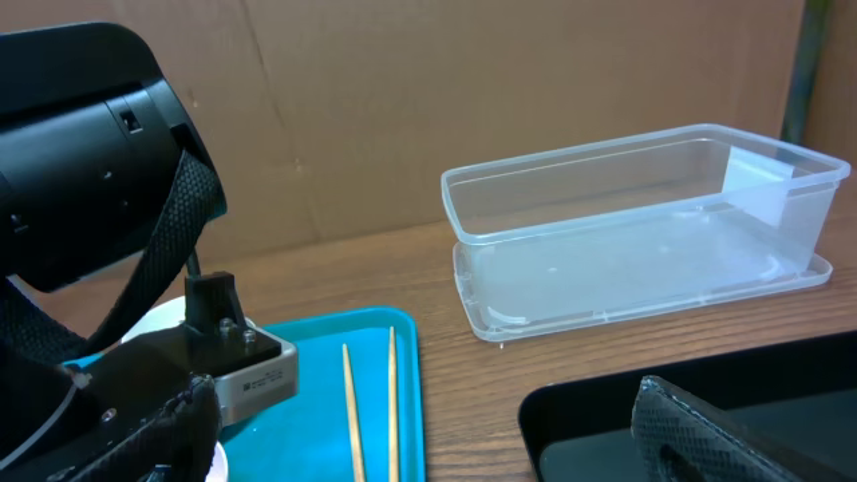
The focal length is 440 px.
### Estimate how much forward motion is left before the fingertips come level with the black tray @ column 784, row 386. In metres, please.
About 0.141 m

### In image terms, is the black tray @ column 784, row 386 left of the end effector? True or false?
False

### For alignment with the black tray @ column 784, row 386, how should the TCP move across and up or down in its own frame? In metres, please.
Right: 0.229 m, down: 0.129 m

